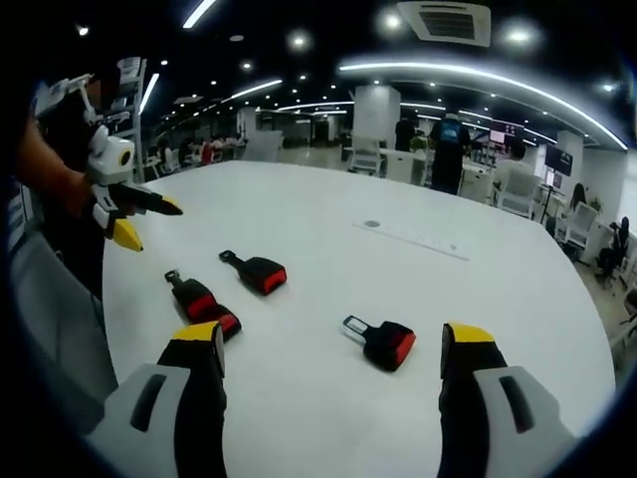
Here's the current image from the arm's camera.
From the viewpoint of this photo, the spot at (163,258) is 365 millimetres away.
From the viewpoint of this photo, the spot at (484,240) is 495 millimetres away.
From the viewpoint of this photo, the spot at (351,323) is 252 millimetres away.
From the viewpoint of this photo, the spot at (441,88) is 3638 millimetres away.
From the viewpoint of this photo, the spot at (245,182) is 975 millimetres away.
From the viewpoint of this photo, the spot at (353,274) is 361 millimetres away.
